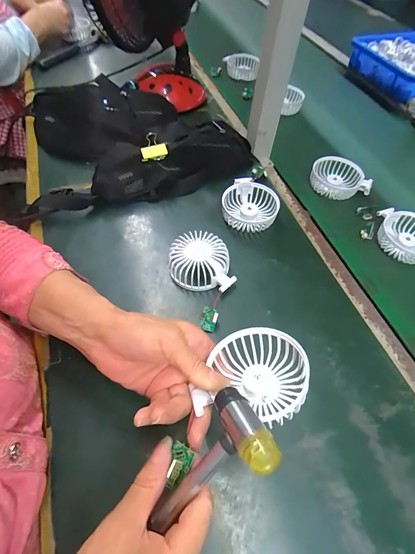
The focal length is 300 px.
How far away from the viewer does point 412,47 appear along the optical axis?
2.713 feet

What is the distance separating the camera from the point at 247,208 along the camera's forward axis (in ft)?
1.610

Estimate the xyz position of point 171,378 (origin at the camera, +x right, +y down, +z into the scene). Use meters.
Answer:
(-0.032, 0.092, 0.275)

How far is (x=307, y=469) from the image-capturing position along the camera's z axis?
30.9 centimetres

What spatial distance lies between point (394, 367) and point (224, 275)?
0.237m

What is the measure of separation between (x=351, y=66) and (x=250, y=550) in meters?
1.055

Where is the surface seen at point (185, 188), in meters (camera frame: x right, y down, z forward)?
(-0.038, -0.154, 0.524)

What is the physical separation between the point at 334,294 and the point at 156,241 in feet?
0.943

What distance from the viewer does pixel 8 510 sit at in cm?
24.1

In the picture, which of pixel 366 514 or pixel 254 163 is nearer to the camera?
pixel 366 514

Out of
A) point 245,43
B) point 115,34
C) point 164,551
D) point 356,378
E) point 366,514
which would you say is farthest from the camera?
point 245,43

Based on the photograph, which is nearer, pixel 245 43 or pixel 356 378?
pixel 356 378

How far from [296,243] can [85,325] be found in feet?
1.085

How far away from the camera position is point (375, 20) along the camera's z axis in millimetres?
1242

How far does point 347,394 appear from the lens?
0.349 metres

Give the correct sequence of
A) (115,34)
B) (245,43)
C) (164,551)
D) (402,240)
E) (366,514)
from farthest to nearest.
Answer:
(245,43) → (115,34) → (402,240) → (366,514) → (164,551)

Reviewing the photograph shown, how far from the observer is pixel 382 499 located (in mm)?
294

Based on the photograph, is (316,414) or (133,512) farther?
(316,414)

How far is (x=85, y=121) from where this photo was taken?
578mm

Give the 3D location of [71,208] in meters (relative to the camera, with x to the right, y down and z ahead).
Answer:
(-0.221, -0.110, 0.489)

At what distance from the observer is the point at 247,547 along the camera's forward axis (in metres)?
0.276

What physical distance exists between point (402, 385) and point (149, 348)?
0.994 ft

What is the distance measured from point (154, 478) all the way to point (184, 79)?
701 mm
